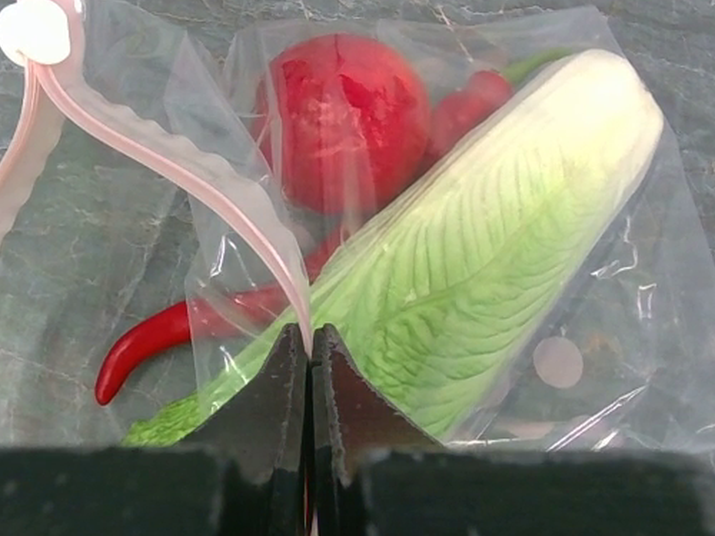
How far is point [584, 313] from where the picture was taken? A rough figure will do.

33 centimeters

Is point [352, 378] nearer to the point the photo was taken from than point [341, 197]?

Yes

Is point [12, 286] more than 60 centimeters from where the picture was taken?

No

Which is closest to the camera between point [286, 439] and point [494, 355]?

Point [286, 439]

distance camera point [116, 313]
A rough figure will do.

26 centimeters

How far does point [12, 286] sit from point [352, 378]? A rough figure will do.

20 centimeters

